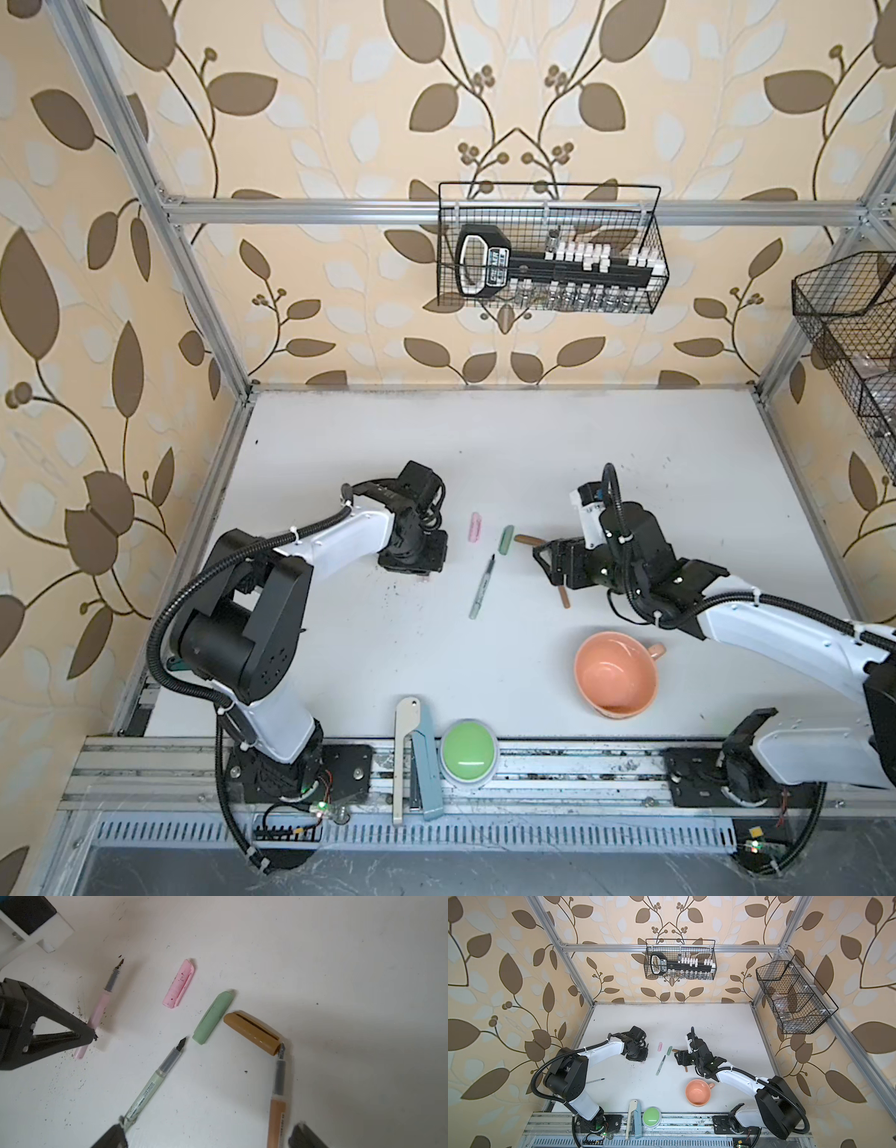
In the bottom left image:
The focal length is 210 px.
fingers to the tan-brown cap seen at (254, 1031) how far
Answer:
about 117 mm
